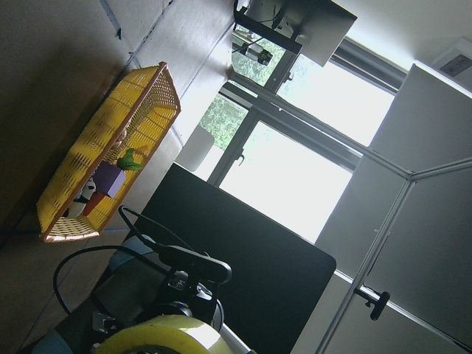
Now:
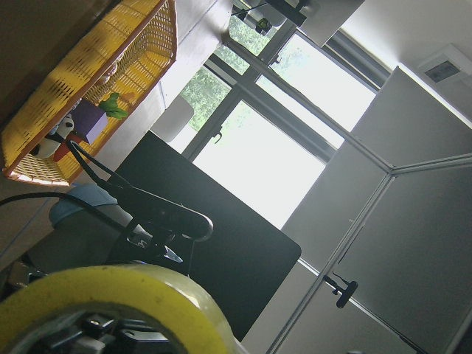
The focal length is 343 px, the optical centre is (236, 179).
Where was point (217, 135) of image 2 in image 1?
[240, 157]
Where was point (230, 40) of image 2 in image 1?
[235, 75]
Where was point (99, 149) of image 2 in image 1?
[123, 197]
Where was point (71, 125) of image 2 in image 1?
[93, 187]
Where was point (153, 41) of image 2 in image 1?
[157, 99]
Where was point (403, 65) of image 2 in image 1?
[419, 62]
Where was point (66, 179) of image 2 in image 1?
[96, 230]
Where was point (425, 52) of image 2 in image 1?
[438, 49]
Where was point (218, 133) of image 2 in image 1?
[240, 155]
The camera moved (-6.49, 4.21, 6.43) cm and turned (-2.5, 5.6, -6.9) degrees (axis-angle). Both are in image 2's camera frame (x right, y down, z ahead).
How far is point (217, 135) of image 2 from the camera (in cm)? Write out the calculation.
In image 1: (240, 157)
Lens distortion: small
Corrected for the turn = (240, 157) rotated by (2.5, -5.6, 6.9) degrees = (210, 140)
Shift in x = 210 - 217 = -7 px, too small to triangulate
Estimated depth ≈ 292.9 cm
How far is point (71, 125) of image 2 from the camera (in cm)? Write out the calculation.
In image 1: (93, 187)
Lens distortion: small
Corrected for the turn = (93, 187) rotated by (2.5, -5.6, 6.9) degrees = (53, 152)
Shift in y = 152 - 125 = 27 px
Pixels from centre = 152 - 179 = -27 px
Depth = (focal length * move down - pixels from centre * move ahead) / shift = (343 * 4.21 - (-27) * 6.43) / 27 = (1444.03 - (-173.61)) / 27 = 1617.64 / 27 = 59.9 cm
